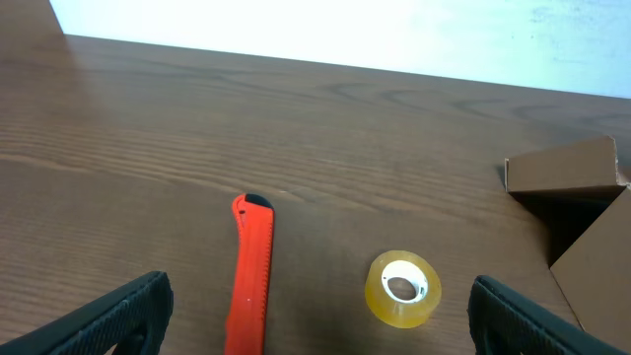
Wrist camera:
In this picture, the yellow tape roll is positioned, with respect to the red box cutter, to the right.
The answer for where the yellow tape roll is vertically in the image relative to the red box cutter is down.
